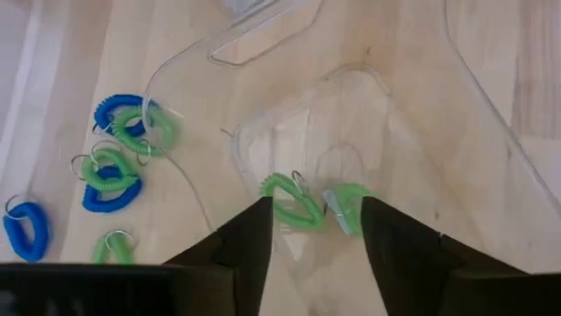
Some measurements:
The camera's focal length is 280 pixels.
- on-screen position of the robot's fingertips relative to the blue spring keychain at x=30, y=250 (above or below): Above.
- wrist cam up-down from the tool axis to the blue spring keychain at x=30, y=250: 0.111 m down.
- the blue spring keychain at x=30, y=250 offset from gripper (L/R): 0.245 m to the left.
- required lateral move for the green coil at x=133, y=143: Left.
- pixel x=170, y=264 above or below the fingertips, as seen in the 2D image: Below.
